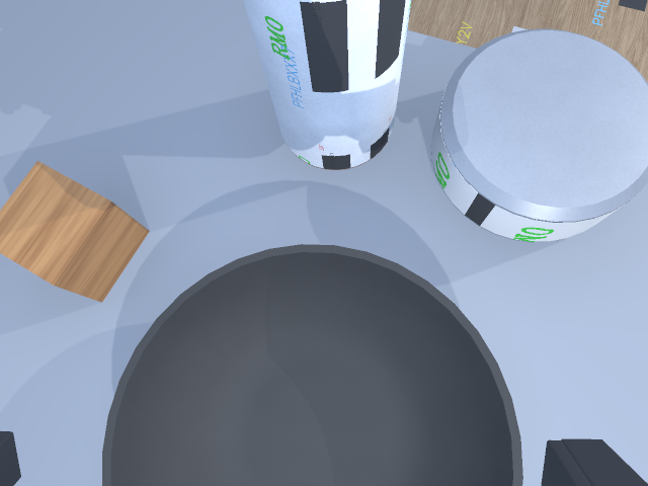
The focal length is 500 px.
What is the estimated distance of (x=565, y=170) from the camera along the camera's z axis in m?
0.19

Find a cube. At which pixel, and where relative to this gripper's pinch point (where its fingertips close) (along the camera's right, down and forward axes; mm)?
(68, 233), offset (-88, -42, 101)

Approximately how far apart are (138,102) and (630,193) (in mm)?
220

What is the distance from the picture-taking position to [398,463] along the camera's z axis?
0.19 m

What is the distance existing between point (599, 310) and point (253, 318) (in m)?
0.14

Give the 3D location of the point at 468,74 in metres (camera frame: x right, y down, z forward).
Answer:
(0.058, -0.067, 0.202)

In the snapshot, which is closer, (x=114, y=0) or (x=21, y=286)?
(x=21, y=286)

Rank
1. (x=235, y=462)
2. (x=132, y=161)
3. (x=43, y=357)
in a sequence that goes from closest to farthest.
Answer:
(x=235, y=462) < (x=43, y=357) < (x=132, y=161)

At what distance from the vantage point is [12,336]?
219mm

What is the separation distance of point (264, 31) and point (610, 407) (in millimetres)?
187

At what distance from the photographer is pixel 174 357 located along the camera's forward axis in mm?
188

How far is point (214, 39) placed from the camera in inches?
10.08

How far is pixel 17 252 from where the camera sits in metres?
0.19

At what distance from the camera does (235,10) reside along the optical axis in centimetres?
26.1

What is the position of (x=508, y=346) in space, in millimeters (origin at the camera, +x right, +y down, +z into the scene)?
(75, 42, 205)

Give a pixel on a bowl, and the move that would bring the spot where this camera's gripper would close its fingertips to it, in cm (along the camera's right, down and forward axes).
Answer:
[312, 383], offset (0.4, 1.8, 11.3)

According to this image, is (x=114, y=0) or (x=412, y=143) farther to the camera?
(x=114, y=0)

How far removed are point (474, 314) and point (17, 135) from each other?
231 millimetres

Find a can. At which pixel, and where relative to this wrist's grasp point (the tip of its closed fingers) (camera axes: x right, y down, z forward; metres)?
[332,74], offset (0.011, -0.091, 0.070)

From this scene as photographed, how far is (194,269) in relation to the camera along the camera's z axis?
0.729ft
